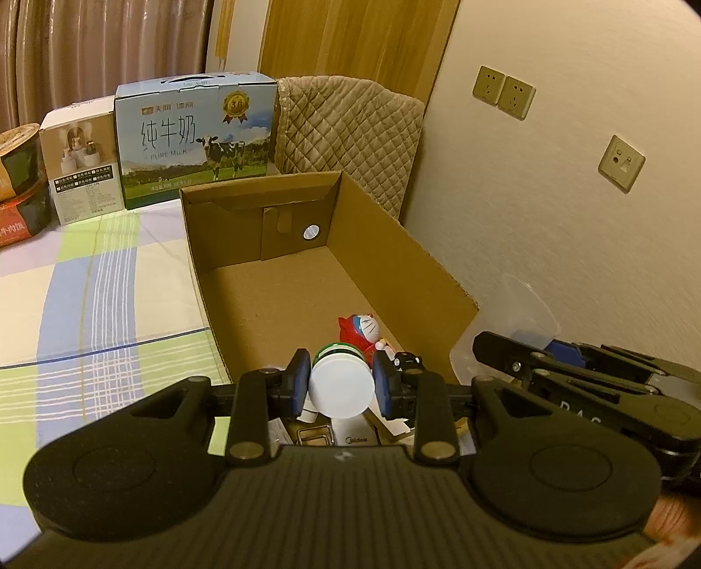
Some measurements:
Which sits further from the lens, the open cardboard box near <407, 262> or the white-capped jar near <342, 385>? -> open cardboard box
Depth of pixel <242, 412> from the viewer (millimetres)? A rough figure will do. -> 75
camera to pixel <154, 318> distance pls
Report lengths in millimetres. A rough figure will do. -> 345
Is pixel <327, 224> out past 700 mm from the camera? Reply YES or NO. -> NO
